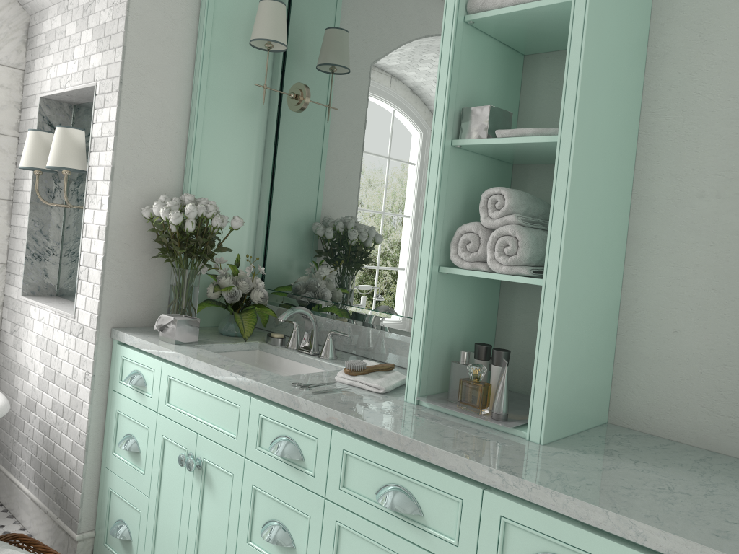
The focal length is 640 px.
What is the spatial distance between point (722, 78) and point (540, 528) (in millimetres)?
1401

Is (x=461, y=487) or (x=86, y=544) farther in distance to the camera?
(x=86, y=544)

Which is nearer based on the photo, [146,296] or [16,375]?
[146,296]

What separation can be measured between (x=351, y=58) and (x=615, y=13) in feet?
4.57

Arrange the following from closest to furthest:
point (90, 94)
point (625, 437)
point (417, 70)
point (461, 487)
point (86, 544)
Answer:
point (461, 487) < point (625, 437) < point (417, 70) < point (86, 544) < point (90, 94)

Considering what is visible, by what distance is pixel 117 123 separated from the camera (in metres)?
2.85

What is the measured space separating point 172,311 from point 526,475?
6.08 feet

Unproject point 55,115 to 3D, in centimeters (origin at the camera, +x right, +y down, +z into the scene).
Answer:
(-173, -74, 354)

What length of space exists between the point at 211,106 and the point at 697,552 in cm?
269

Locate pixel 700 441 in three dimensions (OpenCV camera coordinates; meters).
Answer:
(0.98, 0.57, 1.89)

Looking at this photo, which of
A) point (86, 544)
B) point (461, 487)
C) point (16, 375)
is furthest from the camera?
point (16, 375)

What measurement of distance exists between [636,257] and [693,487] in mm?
752

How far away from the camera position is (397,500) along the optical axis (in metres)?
1.70

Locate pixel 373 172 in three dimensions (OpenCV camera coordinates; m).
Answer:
(0.02, -0.34, 2.85)

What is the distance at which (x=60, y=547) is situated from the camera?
9.83 ft

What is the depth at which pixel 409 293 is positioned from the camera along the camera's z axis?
8.76ft

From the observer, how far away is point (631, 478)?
5.12 ft

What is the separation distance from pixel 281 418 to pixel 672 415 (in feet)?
4.00

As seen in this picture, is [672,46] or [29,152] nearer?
[672,46]

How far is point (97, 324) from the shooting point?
2860 millimetres

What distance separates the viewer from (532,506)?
1.49 m

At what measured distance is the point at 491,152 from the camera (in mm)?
2150

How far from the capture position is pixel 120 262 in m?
2.91
